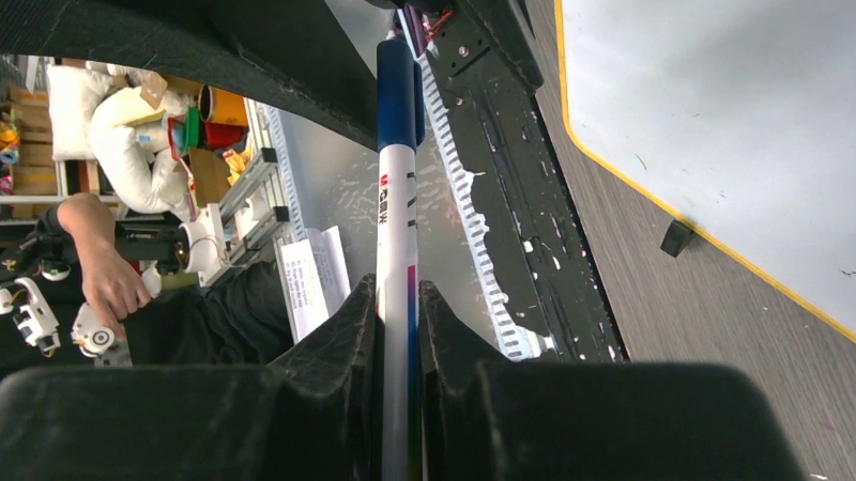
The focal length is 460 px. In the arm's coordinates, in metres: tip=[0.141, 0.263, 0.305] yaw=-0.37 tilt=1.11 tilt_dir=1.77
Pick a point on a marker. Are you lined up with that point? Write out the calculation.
Marker: at (397, 236)
Going straight down, the gripper lands at: (673, 250)
Gap right in the image: about 0.027 m, after correcting for the viewing angle (in raw pixels, the point is left of the landing spot)
Gap up in the image: about 0.018 m
Image right, in the arm's axes = (cos(yaw), sin(yaw)) = (cos(-0.37), sin(-0.37)) = (0.932, -0.362)
Image up, in the arm's axes = (-sin(yaw), cos(yaw)) = (0.362, 0.932)
Move = gap right * image right + gap up * image up = 0.027 * (0.932, -0.362) + 0.018 * (0.362, 0.932) = (0.032, 0.007) m
New position = tip + move = (0.141, 0.263) + (0.032, 0.007) = (0.173, 0.270) m
Distance to move = sqrt(0.032^2 + 0.007^2) = 0.033 m
Lined up (within 0.02 m)? 0.033 >= 0.02, so no
